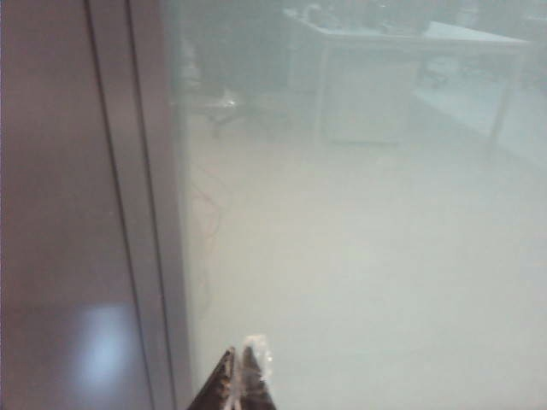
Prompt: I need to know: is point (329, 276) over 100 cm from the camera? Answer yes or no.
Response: No

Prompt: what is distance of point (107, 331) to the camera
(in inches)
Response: 16.5 in

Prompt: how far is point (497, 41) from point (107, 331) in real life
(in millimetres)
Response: 488 mm

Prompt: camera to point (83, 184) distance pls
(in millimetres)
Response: 353 mm

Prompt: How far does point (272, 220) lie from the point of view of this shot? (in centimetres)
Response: 41.5 cm

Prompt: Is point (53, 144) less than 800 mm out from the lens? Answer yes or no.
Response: Yes

